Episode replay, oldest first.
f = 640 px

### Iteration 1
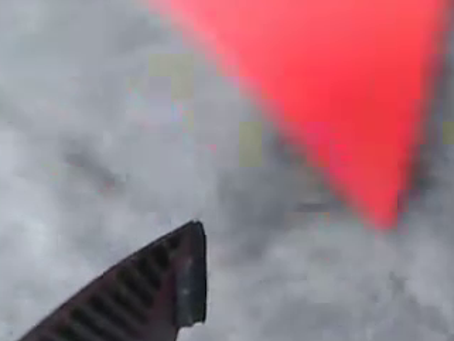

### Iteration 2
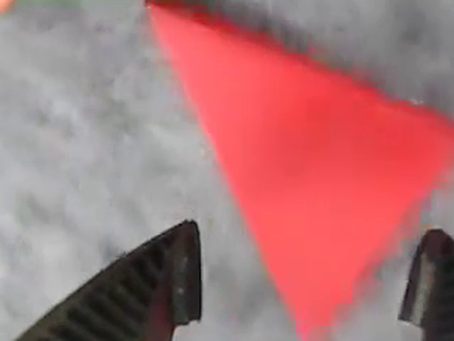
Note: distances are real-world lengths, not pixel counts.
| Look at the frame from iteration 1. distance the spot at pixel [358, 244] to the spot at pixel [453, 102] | 3.6 centimeters |
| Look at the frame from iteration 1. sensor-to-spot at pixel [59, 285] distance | 14.8 centimeters |
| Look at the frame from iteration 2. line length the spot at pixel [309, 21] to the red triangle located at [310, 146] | 2.6 centimeters |
